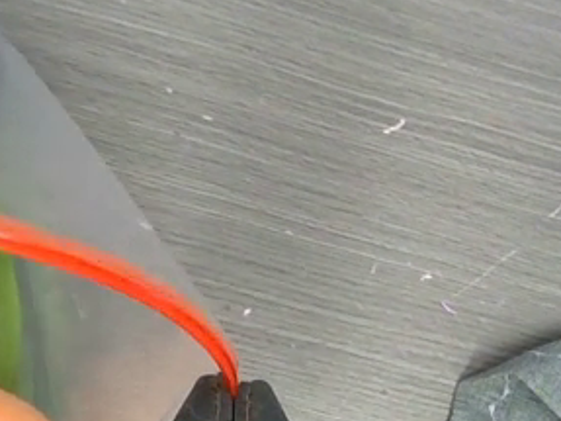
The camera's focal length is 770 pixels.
* **the spot at x=382, y=153 range from camera:** 371mm
* **estimated depth of the spot at x=227, y=112:** 363mm
* **depth at the spot at x=135, y=194:** 351mm
* **the spot at x=442, y=316 camera depth:** 364mm
* **camera-to-spot at x=436, y=310 distance:** 364mm
* **the spot at x=302, y=230 range from camera:** 360mm
